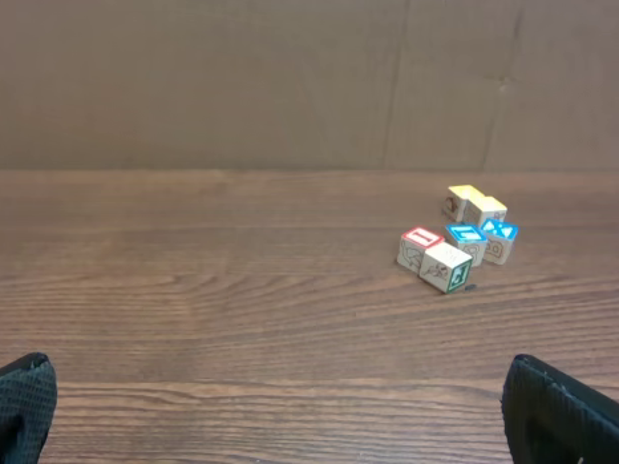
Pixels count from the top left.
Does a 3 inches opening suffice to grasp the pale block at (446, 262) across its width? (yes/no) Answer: Yes.
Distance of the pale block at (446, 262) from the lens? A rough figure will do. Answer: 37 centimeters.
